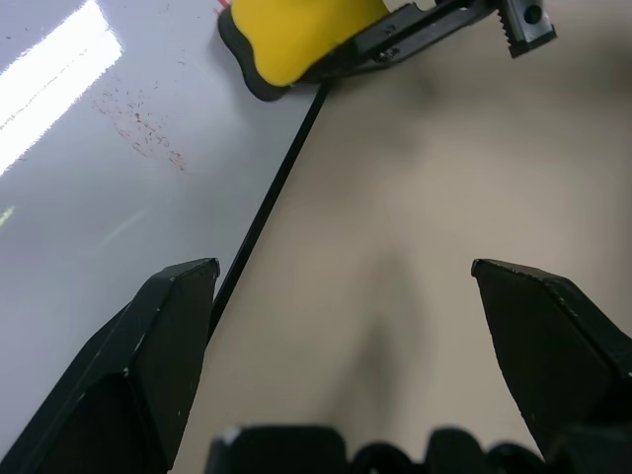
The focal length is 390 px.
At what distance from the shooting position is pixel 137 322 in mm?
66

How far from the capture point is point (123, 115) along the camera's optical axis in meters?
0.149

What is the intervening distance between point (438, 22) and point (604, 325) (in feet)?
0.404

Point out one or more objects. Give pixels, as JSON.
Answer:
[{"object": "eraser", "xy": [295, 35]}]

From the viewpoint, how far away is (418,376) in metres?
0.143

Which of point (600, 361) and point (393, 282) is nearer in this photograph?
point (600, 361)

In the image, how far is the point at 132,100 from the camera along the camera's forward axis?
0.499 feet

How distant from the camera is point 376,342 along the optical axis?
0.150m

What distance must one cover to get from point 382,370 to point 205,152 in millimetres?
116

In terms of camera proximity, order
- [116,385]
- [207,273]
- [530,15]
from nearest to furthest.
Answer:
[116,385], [207,273], [530,15]

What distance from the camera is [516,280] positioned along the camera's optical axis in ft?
0.278

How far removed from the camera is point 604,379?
61 millimetres

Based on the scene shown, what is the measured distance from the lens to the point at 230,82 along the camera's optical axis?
0.179 meters

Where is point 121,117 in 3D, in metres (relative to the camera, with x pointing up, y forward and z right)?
(0.047, 0.149, -0.074)

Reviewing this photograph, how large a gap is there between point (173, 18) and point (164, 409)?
0.524 feet

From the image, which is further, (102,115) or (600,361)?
(102,115)

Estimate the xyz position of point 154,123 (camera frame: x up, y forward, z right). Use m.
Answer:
(0.046, 0.157, -0.065)

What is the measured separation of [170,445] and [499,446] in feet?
0.179
